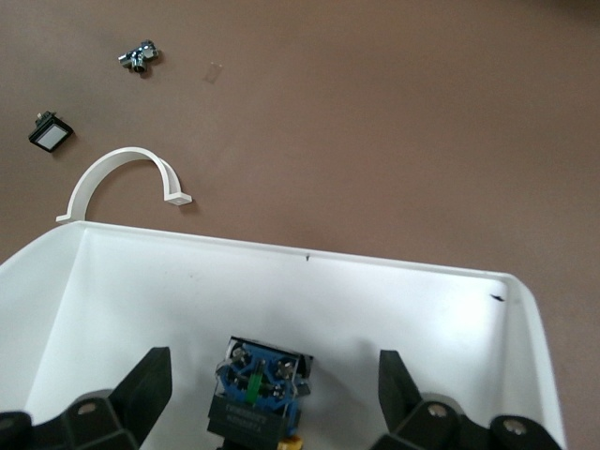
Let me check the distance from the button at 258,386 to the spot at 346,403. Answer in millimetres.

roughly 45 millimetres

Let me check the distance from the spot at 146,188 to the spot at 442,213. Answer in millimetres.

roughly 386 millimetres

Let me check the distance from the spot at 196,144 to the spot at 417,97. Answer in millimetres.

roughly 293 millimetres

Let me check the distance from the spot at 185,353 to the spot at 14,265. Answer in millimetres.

roughly 112 millimetres

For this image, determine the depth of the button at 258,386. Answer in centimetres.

roughly 15.4 centimetres

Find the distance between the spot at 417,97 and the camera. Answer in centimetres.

roughly 42.6 centimetres

